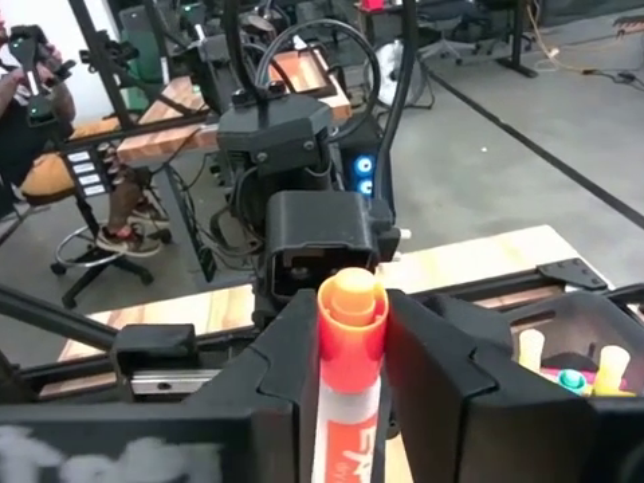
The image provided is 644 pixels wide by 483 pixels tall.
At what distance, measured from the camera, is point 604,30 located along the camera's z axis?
4.50 metres

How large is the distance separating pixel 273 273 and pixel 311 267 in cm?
1.7

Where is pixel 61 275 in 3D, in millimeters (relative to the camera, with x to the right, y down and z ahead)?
(-1405, 184, 2316)

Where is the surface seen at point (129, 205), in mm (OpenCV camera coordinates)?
(-891, -165, 1999)

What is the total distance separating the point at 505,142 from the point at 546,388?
126.24 inches

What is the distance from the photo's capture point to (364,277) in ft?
0.31

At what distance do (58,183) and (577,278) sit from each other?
191.4 centimetres

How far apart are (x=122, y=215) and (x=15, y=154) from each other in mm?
484

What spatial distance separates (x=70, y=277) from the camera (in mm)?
2286

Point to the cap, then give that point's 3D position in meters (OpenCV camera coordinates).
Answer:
[352,369], at (0.007, 0.029, 0.099)

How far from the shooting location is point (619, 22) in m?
4.51

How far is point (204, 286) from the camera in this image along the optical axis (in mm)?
1783

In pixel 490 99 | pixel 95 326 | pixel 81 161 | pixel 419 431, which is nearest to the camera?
pixel 419 431

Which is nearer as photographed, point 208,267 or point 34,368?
point 34,368

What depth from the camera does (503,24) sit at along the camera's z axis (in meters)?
4.60

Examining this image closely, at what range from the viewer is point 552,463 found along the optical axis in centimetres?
4.3

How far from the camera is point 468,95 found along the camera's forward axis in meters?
3.84

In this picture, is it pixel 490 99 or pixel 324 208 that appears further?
pixel 490 99
